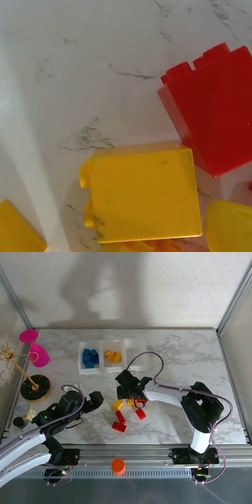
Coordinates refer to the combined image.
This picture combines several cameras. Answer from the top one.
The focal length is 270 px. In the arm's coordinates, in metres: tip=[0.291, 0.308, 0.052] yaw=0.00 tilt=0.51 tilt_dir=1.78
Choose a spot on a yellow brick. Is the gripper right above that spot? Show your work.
Yellow brick: pixel (144, 193)
Where the gripper would land: (100, 207)
Offset right in the picture ~ 0.016 m
Offset up in the picture ~ 0.006 m
Picture right, in the arm's axes = (cos(yaw), sin(yaw)) = (cos(0.00), sin(0.00)) = (1.000, 0.000)
Picture up, in the arm's axes = (-sin(yaw), cos(yaw)) = (0.000, 1.000)
Move = offset right * picture right + offset up * picture up = 0.016 * (1.000, 0.000) + 0.006 * (0.000, 1.000) = (0.016, 0.006) m
New position = tip + move = (0.291, 0.308) + (0.016, 0.006) = (0.307, 0.314) m
Length of the move = sqrt(0.016**2 + 0.006**2) = 0.017 m
Lined up (within 0.02 m)? 0.017 < 0.02, so yes
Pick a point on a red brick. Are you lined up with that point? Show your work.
Red brick: pixel (225, 118)
Where the gripper would land: (100, 207)
Offset right in the picture ~ 0.045 m
Offset up in the picture ~ 0.033 m
Picture right, in the arm's axes = (cos(yaw), sin(yaw)) = (cos(0.00), sin(0.00)) = (1.000, 0.000)
Picture up, in the arm's axes = (-sin(yaw), cos(yaw)) = (0.000, 1.000)
Move = offset right * picture right + offset up * picture up = 0.045 * (1.000, 0.000) + 0.033 * (0.000, 1.000) = (0.045, 0.033) m
New position = tip + move = (0.291, 0.308) + (0.045, 0.033) = (0.336, 0.341) m
Length of the move = sqrt(0.045**2 + 0.033**2) = 0.056 m
Lined up (within 0.02 m)? 0.056 >= 0.02, so no
